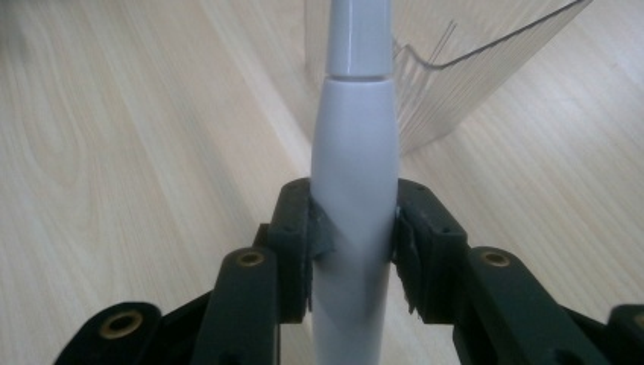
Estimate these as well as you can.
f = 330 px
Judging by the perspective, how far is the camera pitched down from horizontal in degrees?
69 degrees
